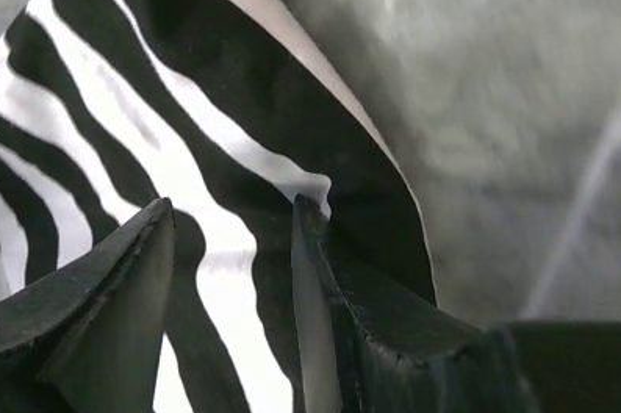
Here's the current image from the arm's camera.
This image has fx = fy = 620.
Q1. aim check on the striped cloth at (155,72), tolerance 1 cm
True or false?
A1. false

Q2. Distance from the jaw tips to the striped cloth along the approach axis? [cm]
A2. around 3.6 cm

